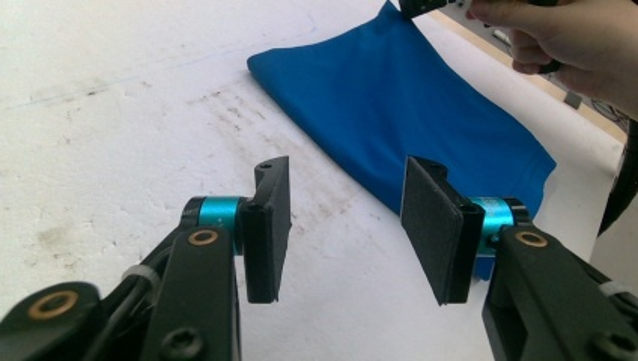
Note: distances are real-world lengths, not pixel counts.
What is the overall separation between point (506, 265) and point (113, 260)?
15.5 centimetres

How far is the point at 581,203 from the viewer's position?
27.7cm

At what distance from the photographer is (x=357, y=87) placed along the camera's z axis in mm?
274

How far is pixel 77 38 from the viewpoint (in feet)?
0.756

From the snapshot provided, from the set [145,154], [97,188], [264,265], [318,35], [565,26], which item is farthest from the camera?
[318,35]

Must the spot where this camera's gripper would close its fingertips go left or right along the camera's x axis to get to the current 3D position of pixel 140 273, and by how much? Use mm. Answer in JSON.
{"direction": "left", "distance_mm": 47}

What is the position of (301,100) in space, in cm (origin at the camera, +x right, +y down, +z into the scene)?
(-1.3, -6.1, 24.7)

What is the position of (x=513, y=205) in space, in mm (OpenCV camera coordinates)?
(49, 6, 82)

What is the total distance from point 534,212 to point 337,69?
191 mm

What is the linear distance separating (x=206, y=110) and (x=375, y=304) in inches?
6.38

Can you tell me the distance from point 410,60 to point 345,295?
8.75 inches

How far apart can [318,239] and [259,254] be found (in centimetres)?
10.2

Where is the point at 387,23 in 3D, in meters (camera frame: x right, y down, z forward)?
(0.064, -0.148, 0.306)

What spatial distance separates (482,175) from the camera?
10.05 inches

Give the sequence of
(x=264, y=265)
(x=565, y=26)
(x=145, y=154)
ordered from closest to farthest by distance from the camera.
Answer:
(x=264, y=265) → (x=145, y=154) → (x=565, y=26)

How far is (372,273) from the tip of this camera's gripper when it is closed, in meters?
0.085

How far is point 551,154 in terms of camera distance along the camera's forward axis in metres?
0.314

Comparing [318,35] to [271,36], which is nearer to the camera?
[271,36]

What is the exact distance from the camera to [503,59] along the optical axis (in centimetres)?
44.6

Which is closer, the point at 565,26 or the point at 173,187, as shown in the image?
the point at 173,187

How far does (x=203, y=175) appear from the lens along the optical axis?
18.8cm

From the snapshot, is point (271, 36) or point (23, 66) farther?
point (271, 36)

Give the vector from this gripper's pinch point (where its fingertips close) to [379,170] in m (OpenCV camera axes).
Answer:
(0.032, -0.009, 0.113)

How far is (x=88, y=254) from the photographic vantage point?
5.70 inches

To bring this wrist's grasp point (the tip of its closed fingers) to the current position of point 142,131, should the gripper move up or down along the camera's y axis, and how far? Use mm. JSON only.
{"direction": "up", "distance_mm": 31}

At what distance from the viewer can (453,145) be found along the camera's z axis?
270 mm

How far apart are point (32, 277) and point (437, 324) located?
0.187 m
